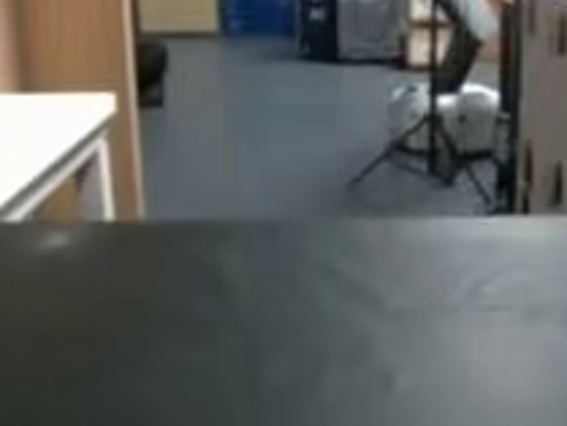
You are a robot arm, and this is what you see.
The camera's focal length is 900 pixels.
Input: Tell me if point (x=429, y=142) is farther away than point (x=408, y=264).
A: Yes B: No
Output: A
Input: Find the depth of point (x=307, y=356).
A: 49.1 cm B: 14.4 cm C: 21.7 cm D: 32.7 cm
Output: A
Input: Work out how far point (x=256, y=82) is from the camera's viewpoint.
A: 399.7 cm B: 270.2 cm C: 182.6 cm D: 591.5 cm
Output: D
